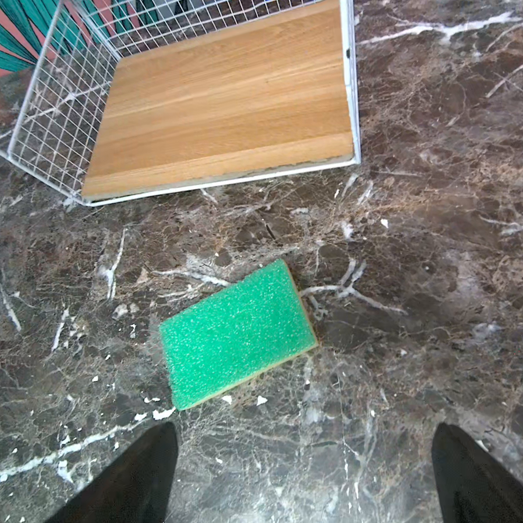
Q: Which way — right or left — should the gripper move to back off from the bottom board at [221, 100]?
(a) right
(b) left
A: a
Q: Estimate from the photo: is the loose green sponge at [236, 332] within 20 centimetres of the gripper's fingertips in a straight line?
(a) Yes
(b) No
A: a
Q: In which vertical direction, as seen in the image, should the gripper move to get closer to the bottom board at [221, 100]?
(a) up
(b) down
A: a
